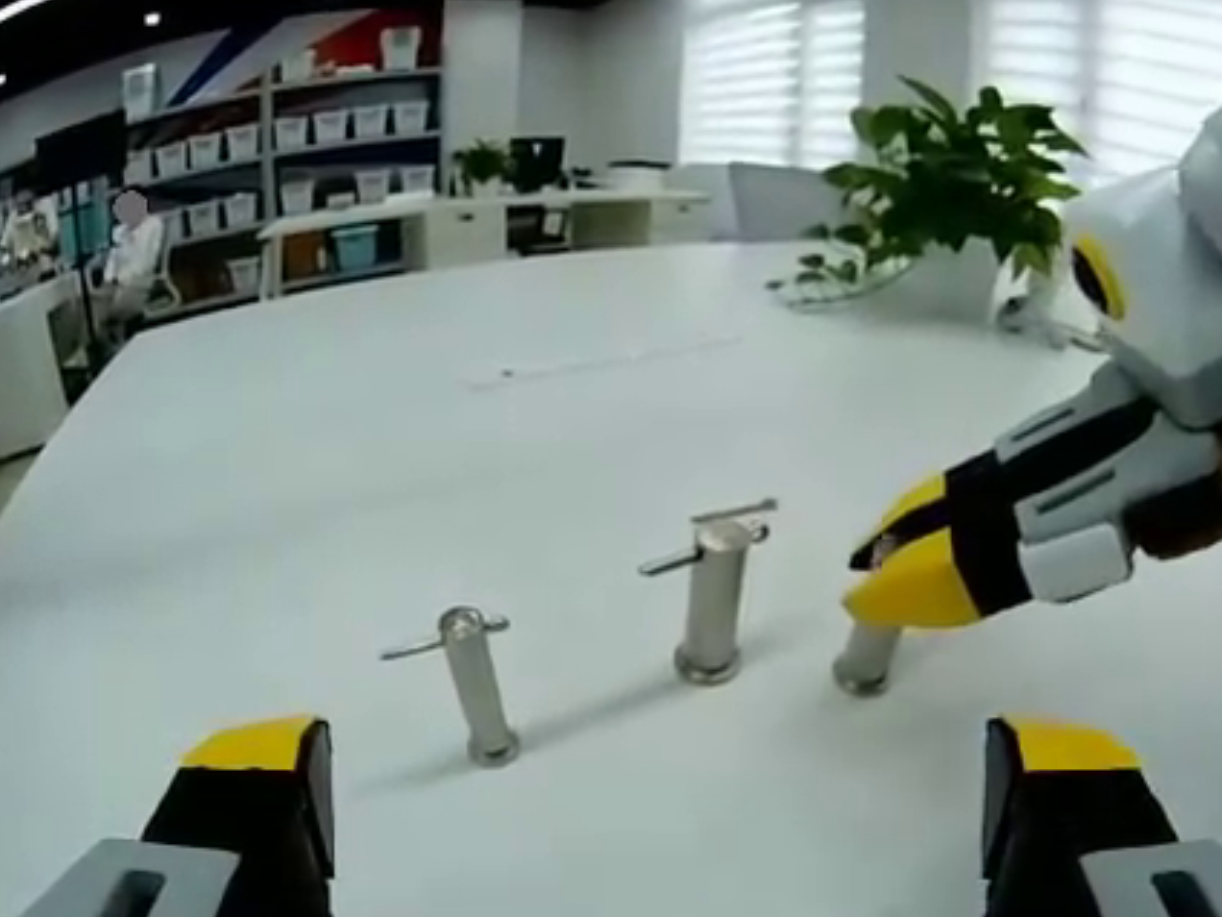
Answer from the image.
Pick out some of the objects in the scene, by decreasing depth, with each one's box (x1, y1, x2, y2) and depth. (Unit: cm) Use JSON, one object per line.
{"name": "white storage bin", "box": [280, 179, 314, 216], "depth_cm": 384.8}
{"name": "white storage bin", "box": [380, 26, 421, 72], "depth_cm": 380.1}
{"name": "white storage bin", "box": [311, 110, 349, 147], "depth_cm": 377.6}
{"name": "white storage bin", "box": [274, 115, 308, 153], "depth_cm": 363.7}
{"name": "white storage bin", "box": [225, 124, 259, 161], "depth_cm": 345.4}
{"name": "white storage bin", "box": [187, 133, 222, 170], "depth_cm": 331.1}
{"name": "green potted plant", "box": [452, 138, 510, 196], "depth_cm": 295.5}
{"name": "white office desk", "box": [259, 190, 709, 300], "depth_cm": 255.2}
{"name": "green potted plant", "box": [772, 78, 1084, 311], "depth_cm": 71.8}

